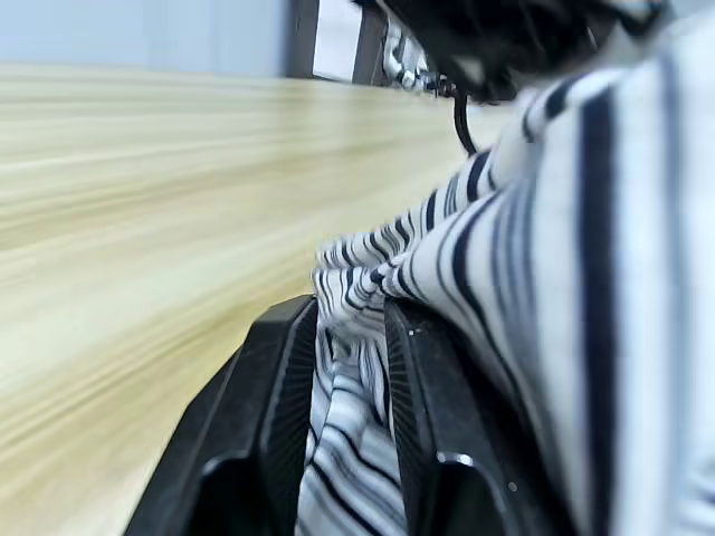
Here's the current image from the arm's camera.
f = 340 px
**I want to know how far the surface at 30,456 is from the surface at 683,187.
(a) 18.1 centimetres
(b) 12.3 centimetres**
a

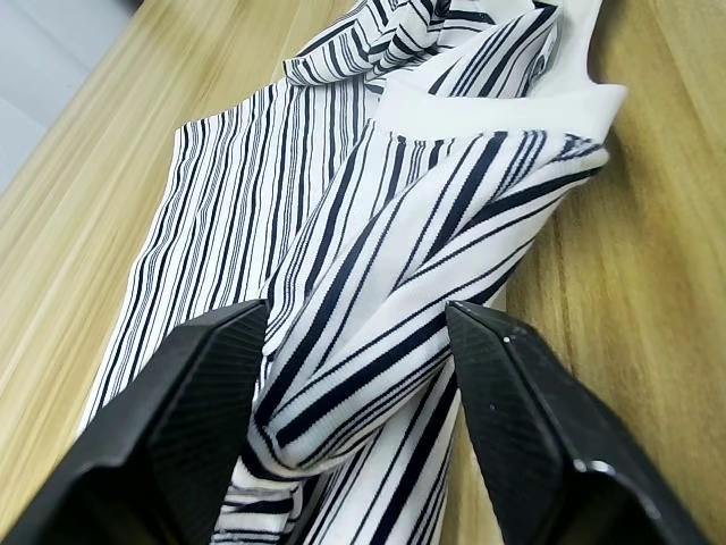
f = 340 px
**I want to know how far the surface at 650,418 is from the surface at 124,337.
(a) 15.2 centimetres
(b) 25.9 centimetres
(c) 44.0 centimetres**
b

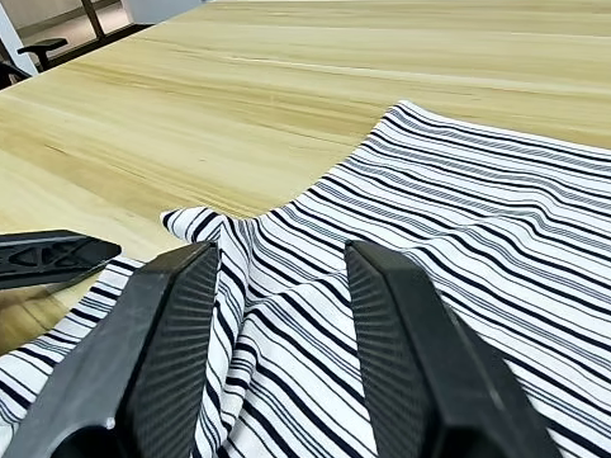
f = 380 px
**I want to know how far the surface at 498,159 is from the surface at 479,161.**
1.3 centimetres.

